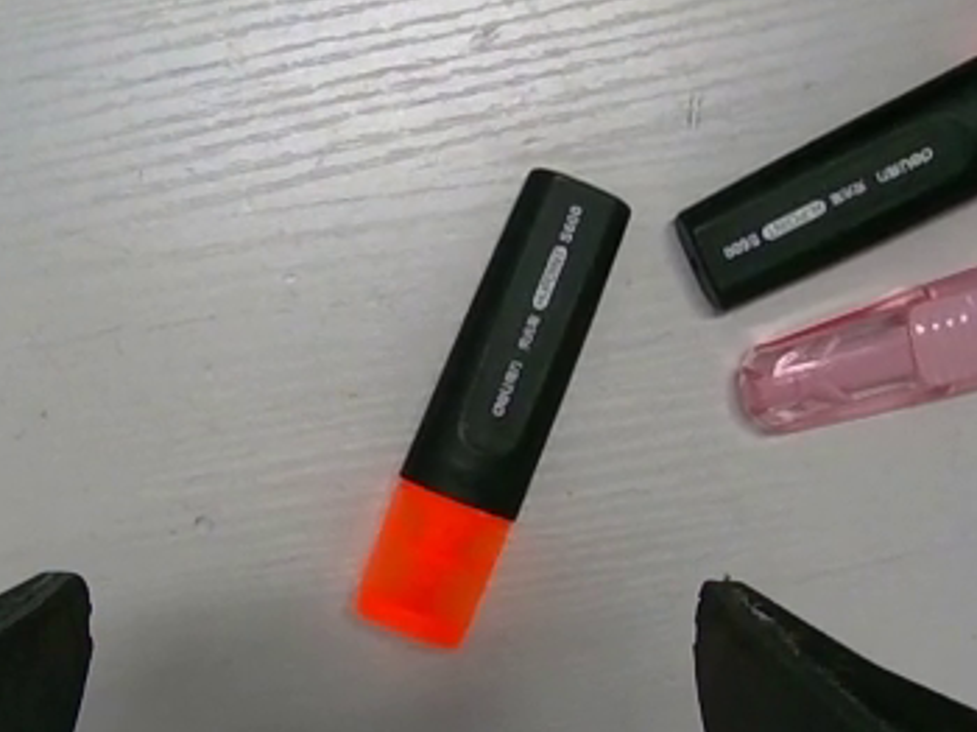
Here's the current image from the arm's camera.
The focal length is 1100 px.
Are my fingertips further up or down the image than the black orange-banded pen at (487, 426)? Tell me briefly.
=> The fingertips are further down in the image.
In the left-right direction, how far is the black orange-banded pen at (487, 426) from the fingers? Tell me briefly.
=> About 1.8 cm to the right, I think.
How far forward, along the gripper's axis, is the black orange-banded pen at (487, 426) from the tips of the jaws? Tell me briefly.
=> It's 7.5 cm.
